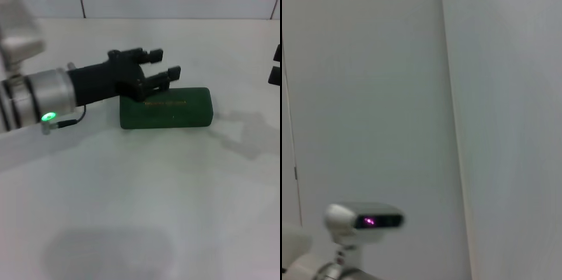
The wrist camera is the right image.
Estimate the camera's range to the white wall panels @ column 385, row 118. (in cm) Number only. 80.7
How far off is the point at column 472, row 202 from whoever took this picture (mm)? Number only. 837
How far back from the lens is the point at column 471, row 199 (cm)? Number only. 83.9
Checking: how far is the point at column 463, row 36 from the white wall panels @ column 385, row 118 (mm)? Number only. 236
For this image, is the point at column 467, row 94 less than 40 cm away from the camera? no
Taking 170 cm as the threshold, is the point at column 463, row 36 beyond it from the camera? no
